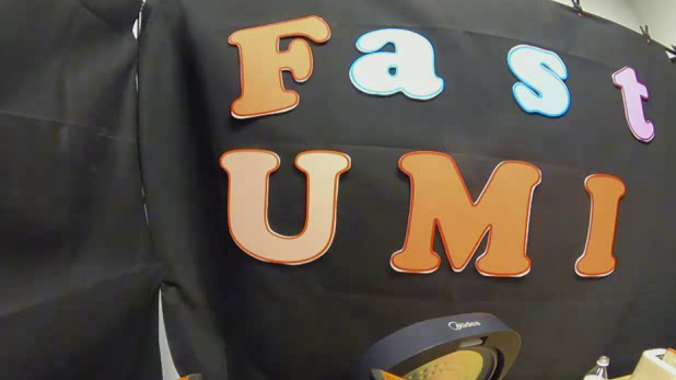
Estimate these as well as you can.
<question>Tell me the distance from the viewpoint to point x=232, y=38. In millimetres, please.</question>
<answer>873 mm</answer>
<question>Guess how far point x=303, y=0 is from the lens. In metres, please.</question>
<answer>0.866 m</answer>
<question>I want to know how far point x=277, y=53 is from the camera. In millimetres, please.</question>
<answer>863 mm</answer>
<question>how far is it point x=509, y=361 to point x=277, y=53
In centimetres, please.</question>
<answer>90.3 cm</answer>
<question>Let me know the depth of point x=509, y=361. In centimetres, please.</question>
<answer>33.8 cm</answer>
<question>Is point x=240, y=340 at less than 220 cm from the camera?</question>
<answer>yes</answer>
